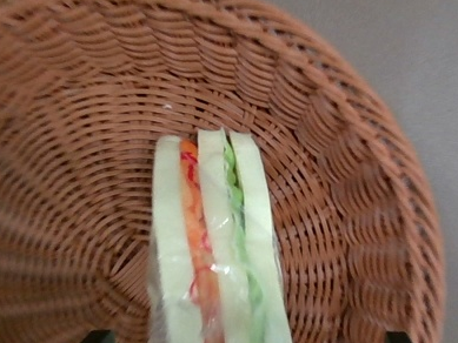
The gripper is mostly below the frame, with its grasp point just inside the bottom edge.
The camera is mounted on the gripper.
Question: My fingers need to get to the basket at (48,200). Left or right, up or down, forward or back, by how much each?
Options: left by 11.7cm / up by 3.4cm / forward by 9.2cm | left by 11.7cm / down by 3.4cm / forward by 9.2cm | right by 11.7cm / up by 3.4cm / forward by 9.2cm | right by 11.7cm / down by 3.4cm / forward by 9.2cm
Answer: left by 11.7cm / up by 3.4cm / forward by 9.2cm

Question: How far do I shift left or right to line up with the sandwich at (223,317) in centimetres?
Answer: Left by 1.4cm

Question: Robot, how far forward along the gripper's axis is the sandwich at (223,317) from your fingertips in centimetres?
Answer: 2.3cm

